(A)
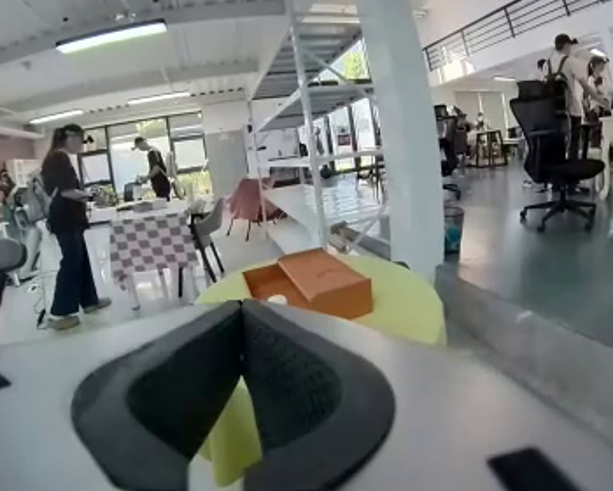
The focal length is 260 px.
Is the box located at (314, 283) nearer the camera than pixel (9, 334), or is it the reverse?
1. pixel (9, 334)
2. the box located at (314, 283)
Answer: 2. the box located at (314, 283)
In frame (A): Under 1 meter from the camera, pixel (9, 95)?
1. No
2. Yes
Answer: 1. No
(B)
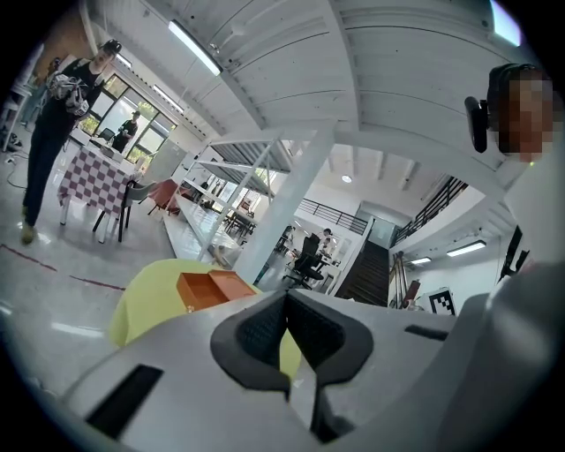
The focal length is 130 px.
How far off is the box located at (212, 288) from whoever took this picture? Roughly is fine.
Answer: 0.4 meters
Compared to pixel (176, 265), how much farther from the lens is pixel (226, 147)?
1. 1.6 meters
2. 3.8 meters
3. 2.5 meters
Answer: 1. 1.6 meters
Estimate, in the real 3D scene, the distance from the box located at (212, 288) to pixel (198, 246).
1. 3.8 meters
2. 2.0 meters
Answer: 2. 2.0 meters
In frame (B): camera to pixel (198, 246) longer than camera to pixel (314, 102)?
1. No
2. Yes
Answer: 2. Yes
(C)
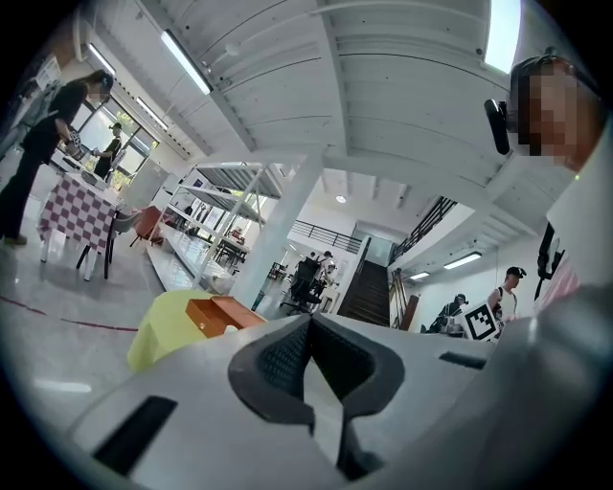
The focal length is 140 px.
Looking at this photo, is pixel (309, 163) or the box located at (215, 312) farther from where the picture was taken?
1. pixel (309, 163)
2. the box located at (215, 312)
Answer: 1. pixel (309, 163)
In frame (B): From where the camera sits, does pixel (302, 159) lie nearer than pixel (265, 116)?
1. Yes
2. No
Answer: 1. Yes
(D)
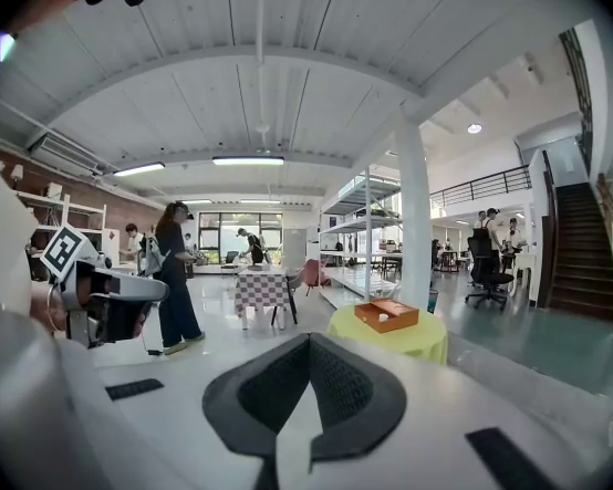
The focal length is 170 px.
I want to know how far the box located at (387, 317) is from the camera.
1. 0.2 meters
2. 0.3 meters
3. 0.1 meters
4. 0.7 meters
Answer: 4. 0.7 meters
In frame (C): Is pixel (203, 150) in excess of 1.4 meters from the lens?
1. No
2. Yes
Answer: 2. Yes
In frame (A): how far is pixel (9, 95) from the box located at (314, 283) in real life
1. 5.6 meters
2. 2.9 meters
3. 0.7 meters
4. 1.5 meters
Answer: 1. 5.6 meters
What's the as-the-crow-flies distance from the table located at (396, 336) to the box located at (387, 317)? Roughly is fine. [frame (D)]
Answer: 0.1 meters
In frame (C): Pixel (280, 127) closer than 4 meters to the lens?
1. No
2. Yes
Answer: 2. Yes
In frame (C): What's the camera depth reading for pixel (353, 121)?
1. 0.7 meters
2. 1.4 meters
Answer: 2. 1.4 meters
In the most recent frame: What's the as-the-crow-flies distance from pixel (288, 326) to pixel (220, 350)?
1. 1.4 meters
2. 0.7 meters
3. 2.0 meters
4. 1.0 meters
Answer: 4. 1.0 meters
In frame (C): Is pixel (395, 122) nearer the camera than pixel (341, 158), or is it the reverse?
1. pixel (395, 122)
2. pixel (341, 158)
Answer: 1. pixel (395, 122)
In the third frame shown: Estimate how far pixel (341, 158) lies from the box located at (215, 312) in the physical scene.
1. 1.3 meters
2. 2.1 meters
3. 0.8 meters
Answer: 2. 2.1 meters
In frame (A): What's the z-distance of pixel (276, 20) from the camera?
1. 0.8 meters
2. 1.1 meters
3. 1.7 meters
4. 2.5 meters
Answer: 4. 2.5 meters
